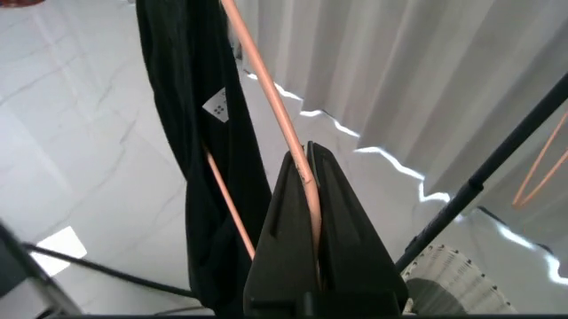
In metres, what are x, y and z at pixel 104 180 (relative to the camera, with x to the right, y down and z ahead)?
(-0.805, 0.103, 1.307)

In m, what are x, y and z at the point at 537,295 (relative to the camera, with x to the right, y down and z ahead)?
(1.051, 0.563, 1.146)

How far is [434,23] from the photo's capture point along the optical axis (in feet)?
3.502

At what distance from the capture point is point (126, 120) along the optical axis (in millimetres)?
1573

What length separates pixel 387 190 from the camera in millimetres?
1422

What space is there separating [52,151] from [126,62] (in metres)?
0.808

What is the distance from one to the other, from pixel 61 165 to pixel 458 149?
179.0cm

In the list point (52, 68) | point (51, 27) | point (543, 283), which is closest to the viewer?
point (543, 283)

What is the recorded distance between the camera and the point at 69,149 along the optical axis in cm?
139.7

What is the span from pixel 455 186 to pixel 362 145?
1.605 ft

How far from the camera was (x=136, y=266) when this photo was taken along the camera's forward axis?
3.532 feet

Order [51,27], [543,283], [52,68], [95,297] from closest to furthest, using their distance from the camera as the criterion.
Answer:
[95,297] < [543,283] < [52,68] < [51,27]

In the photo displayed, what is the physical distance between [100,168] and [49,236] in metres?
0.350

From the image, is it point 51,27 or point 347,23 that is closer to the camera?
point 347,23

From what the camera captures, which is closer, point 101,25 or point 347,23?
point 347,23

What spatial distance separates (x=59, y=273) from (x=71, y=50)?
5.179 ft

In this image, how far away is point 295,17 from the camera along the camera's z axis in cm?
150.7

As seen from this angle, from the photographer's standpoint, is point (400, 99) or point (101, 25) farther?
point (101, 25)

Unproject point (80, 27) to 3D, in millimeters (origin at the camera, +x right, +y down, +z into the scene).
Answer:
(-1501, -986, 2139)

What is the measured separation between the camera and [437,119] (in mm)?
1245

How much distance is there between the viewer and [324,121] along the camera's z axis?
1.721m

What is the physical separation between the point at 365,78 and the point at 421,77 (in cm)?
27.5

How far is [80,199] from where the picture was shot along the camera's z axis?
123.2 centimetres
